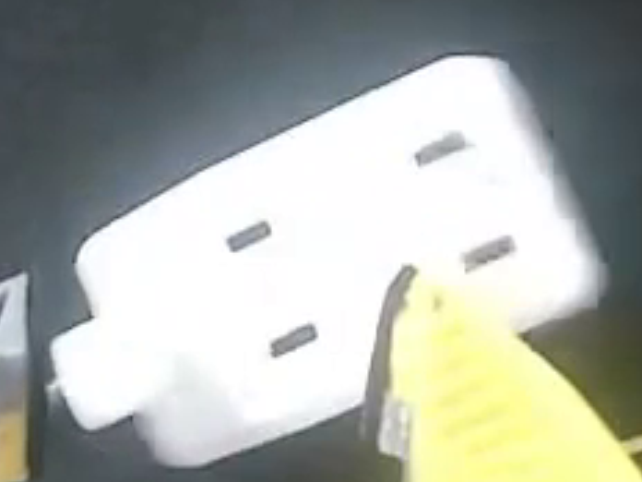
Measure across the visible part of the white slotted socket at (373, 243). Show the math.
Actual size ≈ 6.0 cm
Endpoints: (59, 380), (552, 166)
Size in the image = √((552 - 59)² + (380 - 166)²) = 537 px
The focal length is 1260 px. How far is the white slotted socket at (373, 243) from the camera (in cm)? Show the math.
Depth = focal length × actual size / size in the image = 1260 × 6.0 / 537 = 14.1 cm
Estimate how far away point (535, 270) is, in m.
0.137
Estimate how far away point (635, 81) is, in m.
0.156
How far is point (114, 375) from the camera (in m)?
0.141
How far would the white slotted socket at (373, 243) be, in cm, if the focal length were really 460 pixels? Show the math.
Depth = focal length × actual size / size in the image = 460 × 6.0 / 537 = 5.1 cm
